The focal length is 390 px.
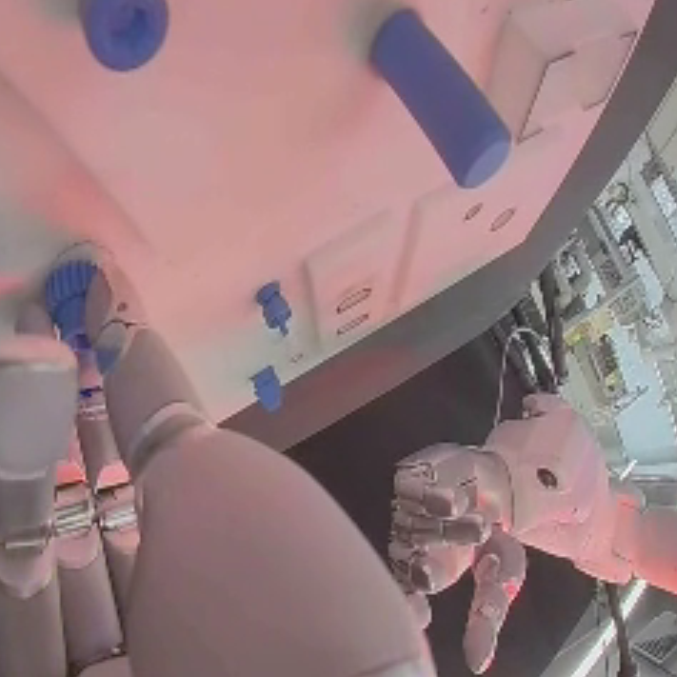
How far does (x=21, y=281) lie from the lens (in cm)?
9.3

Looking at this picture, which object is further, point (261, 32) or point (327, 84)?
point (327, 84)

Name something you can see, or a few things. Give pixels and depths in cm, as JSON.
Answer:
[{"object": "round blue peg", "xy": [124, 12], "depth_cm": 4.4}]

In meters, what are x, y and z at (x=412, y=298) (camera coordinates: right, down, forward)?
(0.061, -0.026, 0.322)

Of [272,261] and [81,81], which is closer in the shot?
[81,81]

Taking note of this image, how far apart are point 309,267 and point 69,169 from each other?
12.4 cm

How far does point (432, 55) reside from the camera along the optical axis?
0.089 metres

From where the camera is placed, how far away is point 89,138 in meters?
0.068

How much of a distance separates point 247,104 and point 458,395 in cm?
80.1

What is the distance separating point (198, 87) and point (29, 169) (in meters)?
0.046

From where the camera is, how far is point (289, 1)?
2.90 inches

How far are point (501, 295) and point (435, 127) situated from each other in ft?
1.660

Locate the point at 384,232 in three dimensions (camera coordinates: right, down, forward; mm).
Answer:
(25, -43, 204)

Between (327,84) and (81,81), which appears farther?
(327,84)

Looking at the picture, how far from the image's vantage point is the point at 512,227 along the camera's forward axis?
30.7 cm

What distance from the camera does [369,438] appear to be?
30.75 inches

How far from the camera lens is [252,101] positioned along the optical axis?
0.293 ft

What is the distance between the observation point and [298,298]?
0.731 ft
